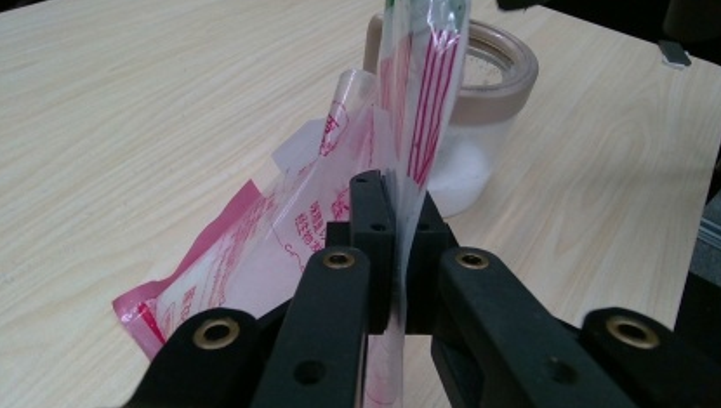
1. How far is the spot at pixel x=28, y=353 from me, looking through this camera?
About 17.1 centimeters.
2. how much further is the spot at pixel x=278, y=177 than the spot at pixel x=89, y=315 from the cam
About 5.7 centimeters.
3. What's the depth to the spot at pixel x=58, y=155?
About 24.9 centimeters.
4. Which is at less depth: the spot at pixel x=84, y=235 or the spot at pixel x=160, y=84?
The spot at pixel x=84, y=235.
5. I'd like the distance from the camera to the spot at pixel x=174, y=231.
About 21.7 centimeters.
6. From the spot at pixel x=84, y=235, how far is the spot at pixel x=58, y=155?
About 7.8 centimeters.
